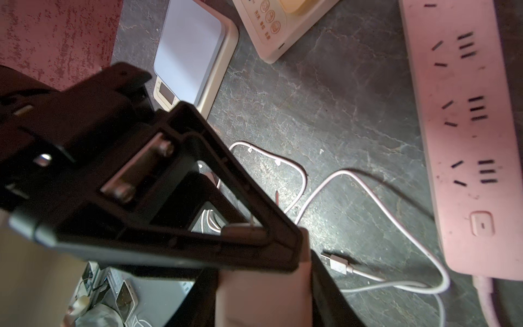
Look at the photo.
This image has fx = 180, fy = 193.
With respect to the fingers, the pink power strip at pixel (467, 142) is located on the right.
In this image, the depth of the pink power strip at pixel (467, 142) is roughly 0.133 metres.
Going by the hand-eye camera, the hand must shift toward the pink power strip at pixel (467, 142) up.
